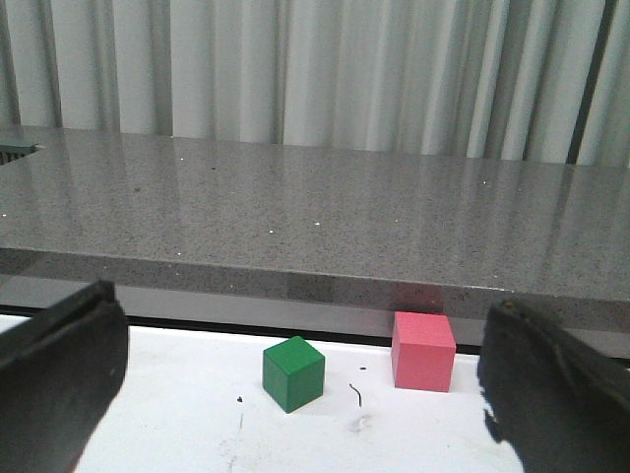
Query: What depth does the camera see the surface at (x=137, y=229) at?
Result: 675 mm
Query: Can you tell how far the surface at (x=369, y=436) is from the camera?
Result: 475 mm
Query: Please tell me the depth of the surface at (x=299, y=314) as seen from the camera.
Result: 606 mm
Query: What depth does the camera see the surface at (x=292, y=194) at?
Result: 836 mm
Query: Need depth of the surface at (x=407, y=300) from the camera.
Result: 581 mm
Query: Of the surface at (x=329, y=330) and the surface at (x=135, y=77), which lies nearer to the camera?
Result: the surface at (x=329, y=330)
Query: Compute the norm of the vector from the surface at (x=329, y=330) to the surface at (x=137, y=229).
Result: 301 mm
